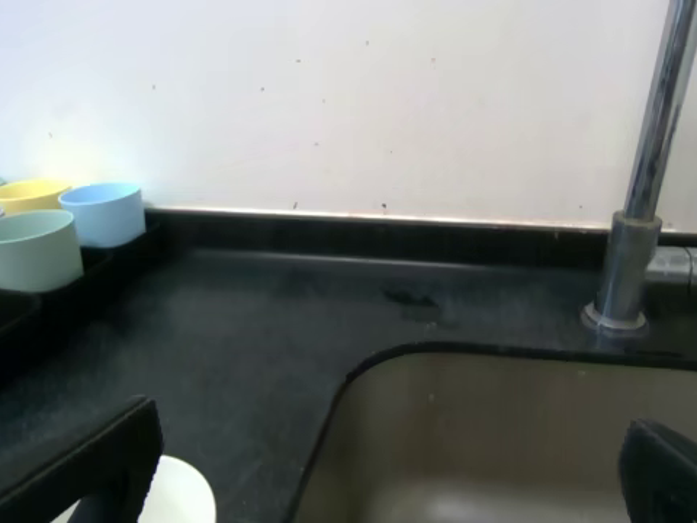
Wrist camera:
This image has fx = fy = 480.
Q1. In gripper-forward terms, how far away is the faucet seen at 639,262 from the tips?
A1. 27.5 cm

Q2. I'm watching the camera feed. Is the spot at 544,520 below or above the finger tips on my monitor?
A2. below

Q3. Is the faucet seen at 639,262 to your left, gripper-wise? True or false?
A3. false

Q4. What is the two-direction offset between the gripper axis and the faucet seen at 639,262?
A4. 19.8 cm to the right, then 10.3 cm down

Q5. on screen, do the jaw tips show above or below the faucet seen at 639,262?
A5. below

